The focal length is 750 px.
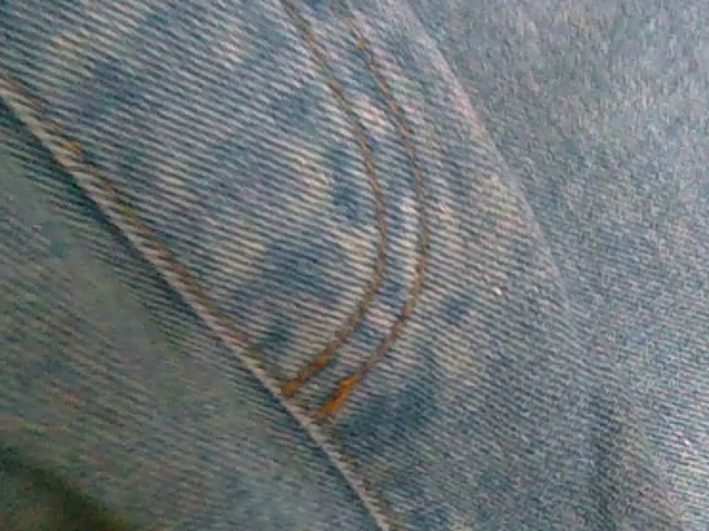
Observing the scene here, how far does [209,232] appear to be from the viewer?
0.099 meters

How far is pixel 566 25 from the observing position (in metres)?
0.132

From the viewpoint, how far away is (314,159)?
0.102m

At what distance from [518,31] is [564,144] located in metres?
0.021

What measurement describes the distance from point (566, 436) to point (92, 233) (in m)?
0.074

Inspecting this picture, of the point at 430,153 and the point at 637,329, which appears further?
the point at 637,329

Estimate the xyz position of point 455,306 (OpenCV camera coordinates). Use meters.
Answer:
(0.015, 0.006, 0.107)

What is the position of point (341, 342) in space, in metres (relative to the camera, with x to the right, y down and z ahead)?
(-0.002, 0.011, 0.104)

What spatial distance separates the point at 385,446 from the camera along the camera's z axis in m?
0.107

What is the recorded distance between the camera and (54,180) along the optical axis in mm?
95

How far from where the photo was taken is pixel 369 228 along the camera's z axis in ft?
0.342

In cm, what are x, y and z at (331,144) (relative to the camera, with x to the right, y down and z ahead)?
(-0.3, -1.6, 10.3)

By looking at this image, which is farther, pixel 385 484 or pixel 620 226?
pixel 620 226

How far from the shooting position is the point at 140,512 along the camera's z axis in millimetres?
94

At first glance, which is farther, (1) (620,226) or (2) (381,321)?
(1) (620,226)

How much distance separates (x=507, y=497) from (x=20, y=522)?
0.214ft

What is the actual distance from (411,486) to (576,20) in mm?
87

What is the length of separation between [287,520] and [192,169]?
0.158ft

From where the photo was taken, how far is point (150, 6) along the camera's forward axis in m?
0.097

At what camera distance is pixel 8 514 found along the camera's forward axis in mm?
89
